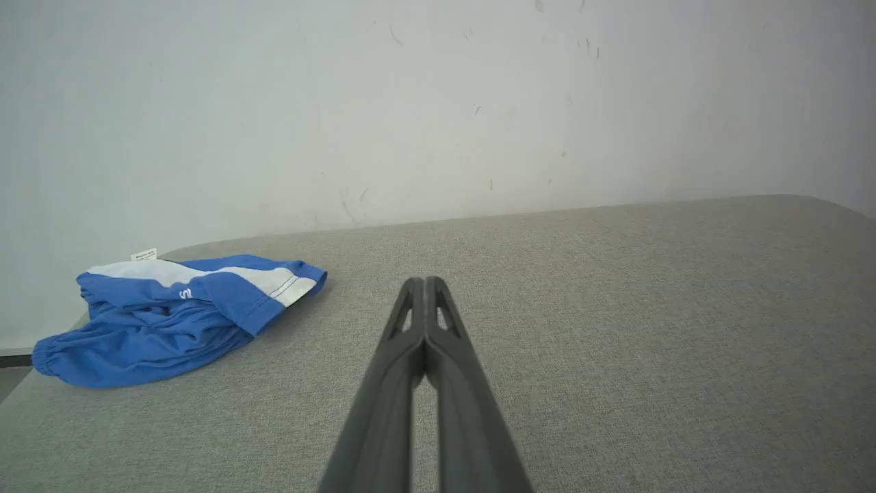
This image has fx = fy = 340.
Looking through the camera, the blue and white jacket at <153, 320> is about 269 millimeters away.
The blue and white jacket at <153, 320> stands 55 millimeters high.
